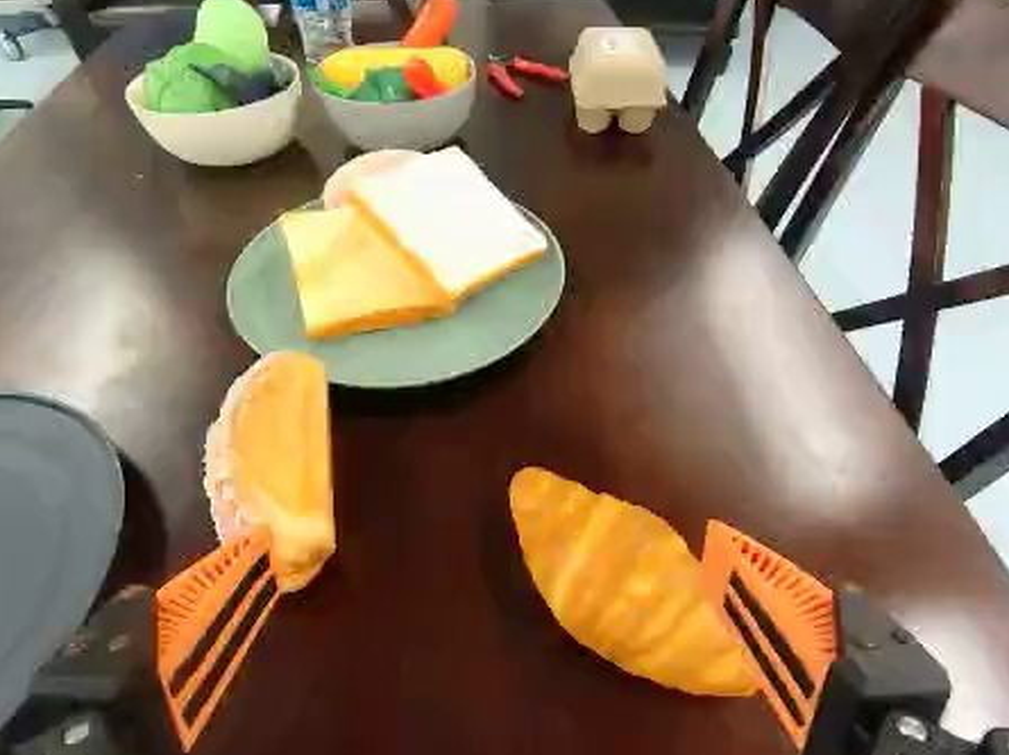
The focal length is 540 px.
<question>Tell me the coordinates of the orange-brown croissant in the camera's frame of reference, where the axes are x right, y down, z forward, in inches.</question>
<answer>(2.3, 2.6, 9.2)</answer>
